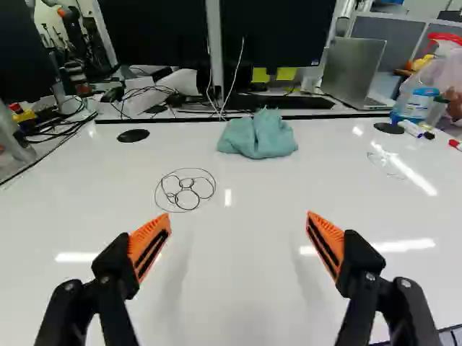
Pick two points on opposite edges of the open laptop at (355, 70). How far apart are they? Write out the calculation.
True span ≈ 24.9 cm
Endpoints: (355, 38), (355, 108)
Span in the image = 108 - 38 = 70 px
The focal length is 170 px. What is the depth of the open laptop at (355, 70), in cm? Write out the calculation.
Depth = focal length × true span / span in the image = 170 × 24.9 / 70 = 60.5 cm
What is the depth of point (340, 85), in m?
0.734
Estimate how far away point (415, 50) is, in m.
2.170
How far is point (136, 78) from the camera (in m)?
0.675
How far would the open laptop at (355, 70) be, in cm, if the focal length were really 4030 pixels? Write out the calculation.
Depth = focal length × true span / span in the image = 4030 × 24.9 / 70 = 1433.5 cm
